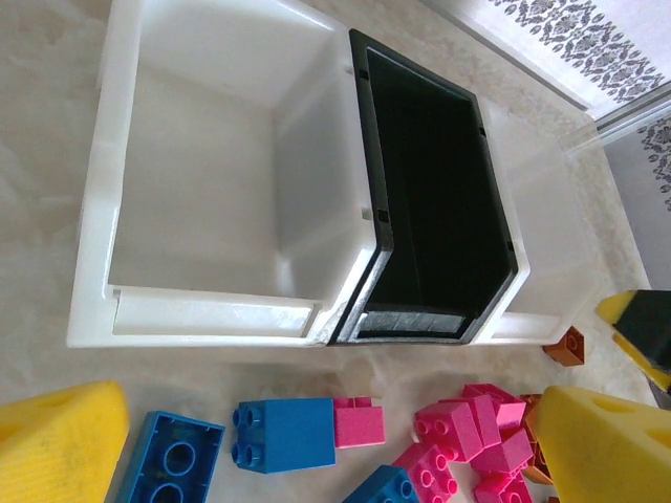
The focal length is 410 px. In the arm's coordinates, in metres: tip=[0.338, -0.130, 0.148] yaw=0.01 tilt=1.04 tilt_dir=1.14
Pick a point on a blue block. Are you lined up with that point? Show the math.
Blue block: pixel (171, 466)
Spot straight below the gripper: (177, 423)
Error right in the image ~ 0.001 m
Error up in the image ~ -0.016 m
Image right, in the arm's axes = (cos(yaw), sin(yaw)) = (cos(0.01), sin(0.01)) = (1.000, 0.010)
Image up, in the arm's axes = (-sin(yaw), cos(yaw)) = (-0.010, 1.000)
Move = error right * image right + error up * image up = 0.001 * (1.000, 0.010) + (-0.016) * (-0.010, 1.000) = (0.001, -0.016) m
New position = tip + move = (0.338, -0.130) + (0.001, -0.016) = (0.339, -0.146) m
Distance to move = sqrt(0.001**2 + (-0.016)**2) = 0.016 m
Lined up (within 0.02 m)? 0.016 < 0.02, so yes
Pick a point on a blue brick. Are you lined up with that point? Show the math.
Blue brick: pixel (388, 486)
Spot straight below the gripper: (177, 423)
Error right in the image ~ 0.121 m
Error up in the image ~ -0.028 m
Image right, in the arm's axes = (cos(yaw), sin(yaw)) = (cos(0.01), sin(0.01)) = (1.000, 0.010)
Image up, in the arm's axes = (-sin(yaw), cos(yaw)) = (-0.010, 1.000)
Move = error right * image right + error up * image up = 0.121 * (1.000, 0.010) + (-0.028) * (-0.010, 1.000) = (0.121, -0.027) m
New position = tip + move = (0.338, -0.130) + (0.121, -0.027) = (0.459, -0.157) m
Distance to move = sqrt(0.121**2 + (-0.027)**2) = 0.124 m
Lined up (within 0.02 m)? 0.124 >= 0.02, so no
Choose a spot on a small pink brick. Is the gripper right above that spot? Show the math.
Small pink brick: pixel (358, 419)
Spot straight below the gripper: (177, 423)
Error right in the image ~ 0.090 m
Error up in the image ~ 0.005 m
Image right, in the arm's axes = (cos(yaw), sin(yaw)) = (cos(0.01), sin(0.01)) = (1.000, 0.010)
Image up, in the arm's axes = (-sin(yaw), cos(yaw)) = (-0.010, 1.000)
Move = error right * image right + error up * image up = 0.090 * (1.000, 0.010) + 0.005 * (-0.010, 1.000) = (0.090, 0.006) m
New position = tip + move = (0.338, -0.130) + (0.090, 0.006) = (0.428, -0.124) m
Distance to move = sqrt(0.090**2 + 0.006**2) = 0.090 m
Lined up (within 0.02 m)? 0.090 >= 0.02, so no
